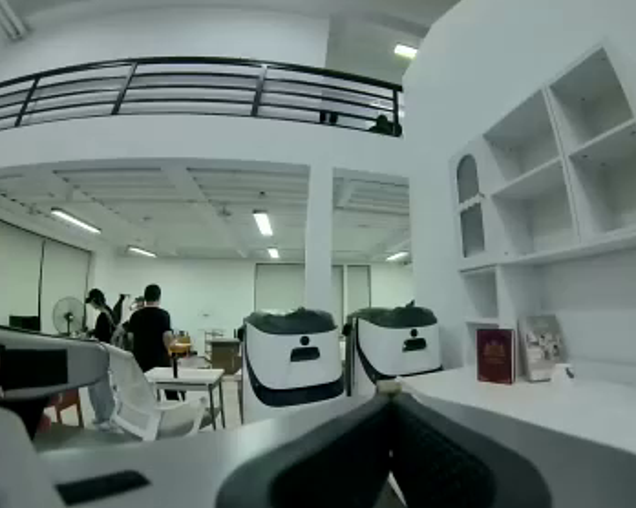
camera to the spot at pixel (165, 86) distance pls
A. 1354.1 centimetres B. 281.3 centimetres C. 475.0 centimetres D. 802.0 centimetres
B.
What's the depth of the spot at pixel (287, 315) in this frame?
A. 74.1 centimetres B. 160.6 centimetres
B.
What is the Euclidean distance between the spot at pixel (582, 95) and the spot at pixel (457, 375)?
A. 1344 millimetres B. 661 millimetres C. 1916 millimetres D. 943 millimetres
A.
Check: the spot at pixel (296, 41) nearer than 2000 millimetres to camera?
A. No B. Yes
A.
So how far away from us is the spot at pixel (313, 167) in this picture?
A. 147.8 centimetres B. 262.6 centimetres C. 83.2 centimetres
B.
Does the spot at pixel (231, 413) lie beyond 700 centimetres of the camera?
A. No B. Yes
A.
